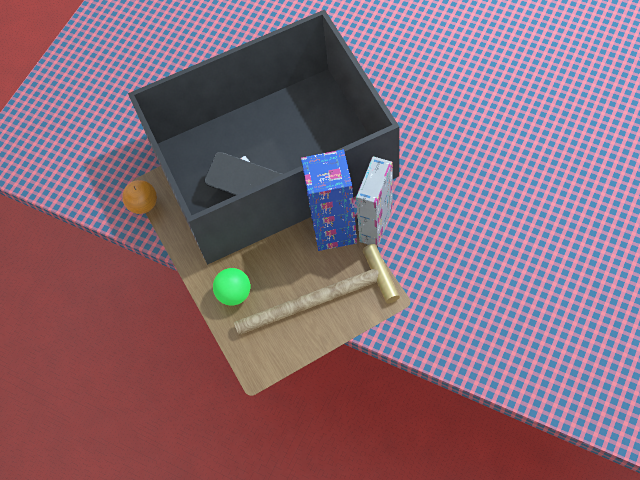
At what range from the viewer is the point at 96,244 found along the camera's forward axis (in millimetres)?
2619

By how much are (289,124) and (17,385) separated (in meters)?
1.16

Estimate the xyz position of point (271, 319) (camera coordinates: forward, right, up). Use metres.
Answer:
(1.607, -0.085, -0.140)

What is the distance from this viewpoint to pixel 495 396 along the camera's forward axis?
1536 millimetres

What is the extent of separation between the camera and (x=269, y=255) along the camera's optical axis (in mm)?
1686

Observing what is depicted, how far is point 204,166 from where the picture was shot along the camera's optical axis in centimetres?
178.0

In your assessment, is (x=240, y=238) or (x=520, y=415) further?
(x=240, y=238)

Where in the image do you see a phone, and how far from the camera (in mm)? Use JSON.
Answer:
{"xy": [236, 174], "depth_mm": 1704}

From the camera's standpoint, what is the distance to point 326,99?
1.83 metres

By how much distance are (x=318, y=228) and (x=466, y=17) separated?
24.23 inches

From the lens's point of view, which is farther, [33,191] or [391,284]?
[33,191]

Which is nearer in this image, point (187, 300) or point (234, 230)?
point (234, 230)

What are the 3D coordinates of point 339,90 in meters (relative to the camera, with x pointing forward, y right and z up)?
(1.837, 0.039, 0.301)

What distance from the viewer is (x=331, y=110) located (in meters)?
1.82

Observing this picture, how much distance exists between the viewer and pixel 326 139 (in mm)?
1787

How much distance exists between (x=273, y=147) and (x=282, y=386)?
32.42 inches

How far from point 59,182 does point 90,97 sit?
20.4 centimetres

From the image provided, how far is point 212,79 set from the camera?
1.73 meters

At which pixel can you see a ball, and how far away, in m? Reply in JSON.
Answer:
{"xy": [231, 286], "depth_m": 1.593}
